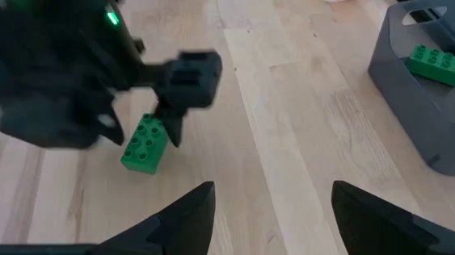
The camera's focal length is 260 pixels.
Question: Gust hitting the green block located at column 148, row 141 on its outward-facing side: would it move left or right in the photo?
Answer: right

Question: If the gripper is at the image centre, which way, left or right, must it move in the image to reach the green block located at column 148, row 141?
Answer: left

